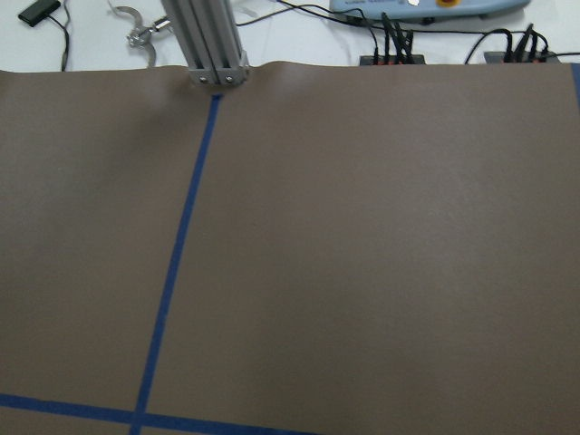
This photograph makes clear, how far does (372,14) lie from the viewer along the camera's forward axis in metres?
0.62

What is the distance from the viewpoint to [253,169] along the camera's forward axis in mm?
445

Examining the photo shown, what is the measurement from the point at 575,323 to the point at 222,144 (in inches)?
14.68

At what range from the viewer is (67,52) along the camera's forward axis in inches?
27.76

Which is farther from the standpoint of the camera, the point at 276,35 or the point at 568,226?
the point at 276,35

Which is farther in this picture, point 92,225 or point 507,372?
point 92,225

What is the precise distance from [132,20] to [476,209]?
638 millimetres

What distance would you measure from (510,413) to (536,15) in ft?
1.81

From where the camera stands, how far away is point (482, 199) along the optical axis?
397 millimetres

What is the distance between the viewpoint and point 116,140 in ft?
1.60

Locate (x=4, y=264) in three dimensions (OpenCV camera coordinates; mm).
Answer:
(-304, 51, 444)

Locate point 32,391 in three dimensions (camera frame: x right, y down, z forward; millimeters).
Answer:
(-240, 164, 387)

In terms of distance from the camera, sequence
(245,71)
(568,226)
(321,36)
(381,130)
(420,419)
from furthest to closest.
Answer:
1. (321,36)
2. (245,71)
3. (381,130)
4. (568,226)
5. (420,419)

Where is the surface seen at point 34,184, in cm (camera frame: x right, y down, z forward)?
(-29.3, -3.6, 47.9)

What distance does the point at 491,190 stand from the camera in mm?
399

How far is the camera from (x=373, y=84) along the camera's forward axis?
1.529 feet

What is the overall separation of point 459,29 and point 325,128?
12.64 inches

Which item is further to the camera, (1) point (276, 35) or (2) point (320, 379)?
(1) point (276, 35)

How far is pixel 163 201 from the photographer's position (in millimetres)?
445

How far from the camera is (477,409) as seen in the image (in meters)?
0.33

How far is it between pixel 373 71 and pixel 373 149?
0.336 ft

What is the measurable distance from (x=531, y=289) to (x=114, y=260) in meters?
0.39

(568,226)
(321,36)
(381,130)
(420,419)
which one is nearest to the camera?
(420,419)
